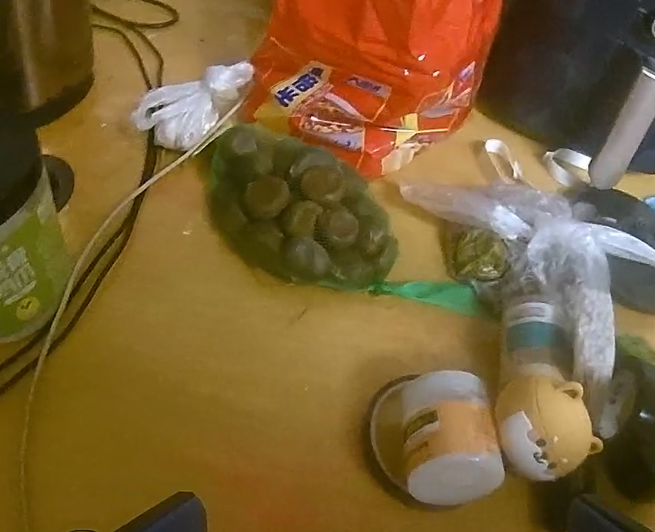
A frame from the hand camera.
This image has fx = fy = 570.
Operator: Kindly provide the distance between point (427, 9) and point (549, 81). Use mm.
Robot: 245 mm
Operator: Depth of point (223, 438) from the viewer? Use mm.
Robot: 324 mm
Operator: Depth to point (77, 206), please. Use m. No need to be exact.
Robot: 0.42 m
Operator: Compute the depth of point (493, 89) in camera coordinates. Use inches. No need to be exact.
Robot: 22 in
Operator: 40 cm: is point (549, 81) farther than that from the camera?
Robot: Yes
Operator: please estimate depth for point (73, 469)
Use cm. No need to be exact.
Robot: 30 cm
